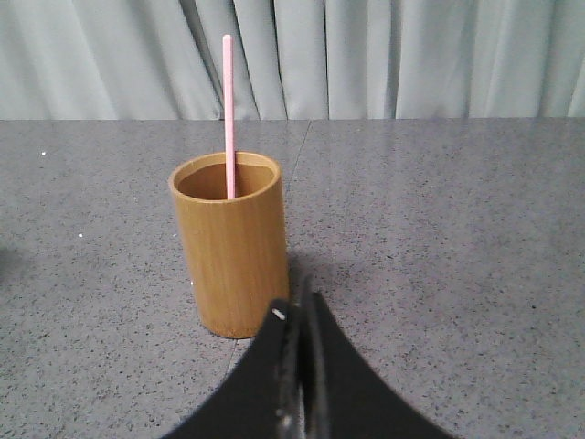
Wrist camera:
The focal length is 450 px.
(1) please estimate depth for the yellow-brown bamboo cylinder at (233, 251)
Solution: The depth is 31.4 cm.
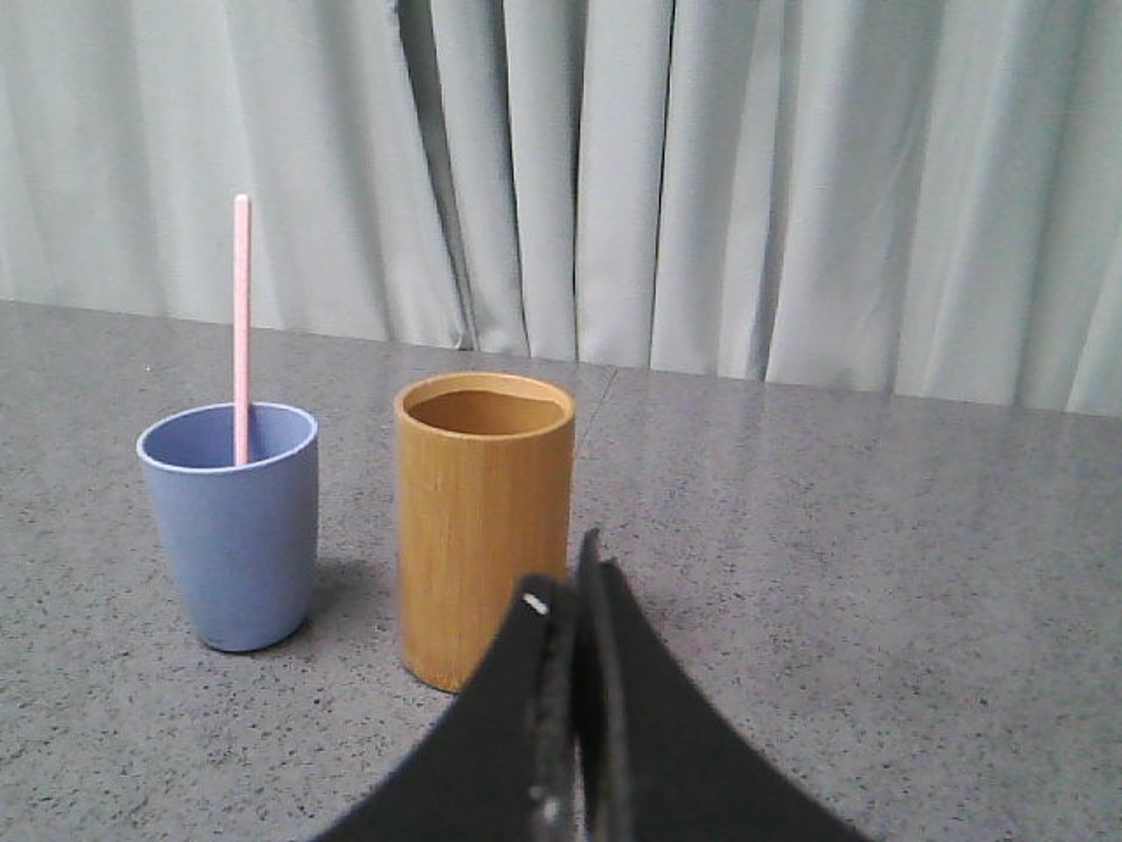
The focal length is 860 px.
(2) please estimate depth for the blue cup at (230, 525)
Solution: The depth is 38.2 cm.
